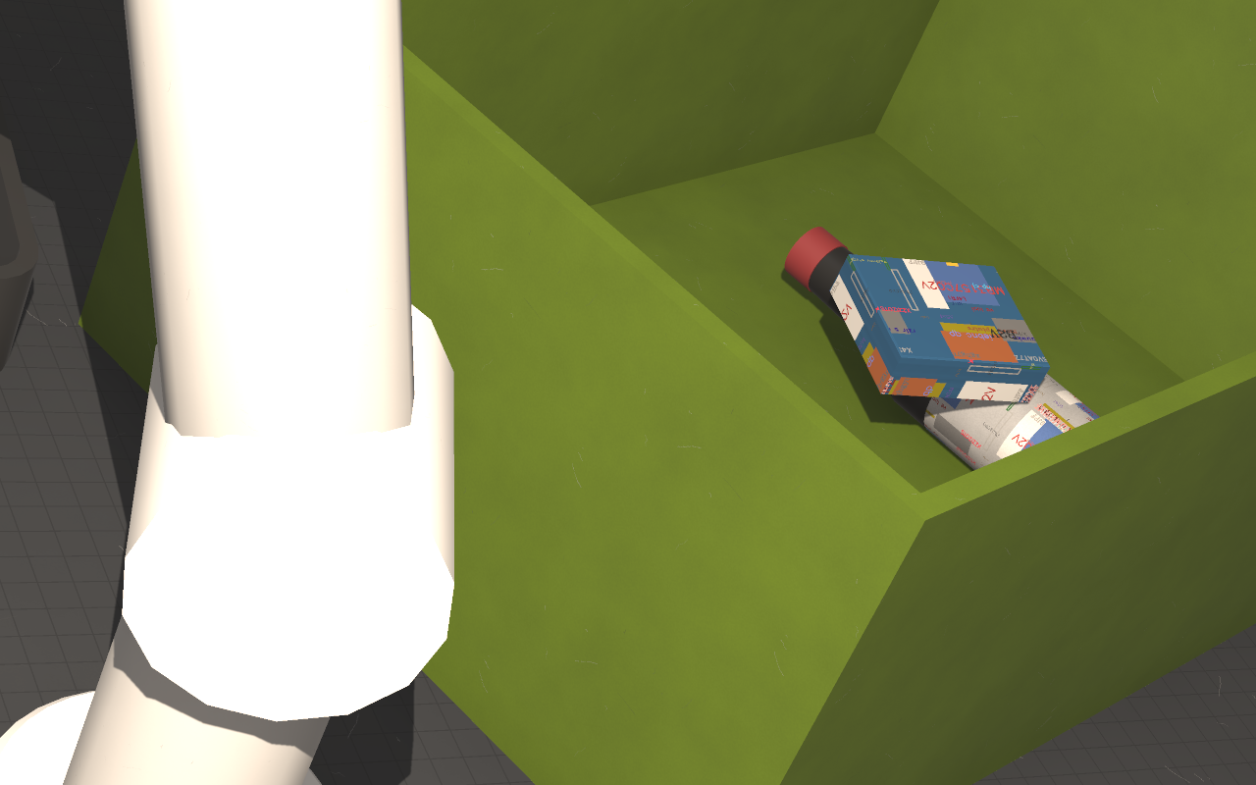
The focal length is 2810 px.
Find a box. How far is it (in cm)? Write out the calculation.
Location: (938, 329)
Edges: (845, 322), (1032, 335)
Size in pixels = √((1032 - 845)² + (335 - 322)²) = 187 px
Physical size ≈ 9.2 cm
Depth = focal length · physical size / size in pixels = 2810 · 9.2 / 187 = 138.2 cm
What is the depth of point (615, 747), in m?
1.088
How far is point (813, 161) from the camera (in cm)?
161.8
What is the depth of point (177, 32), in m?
0.768
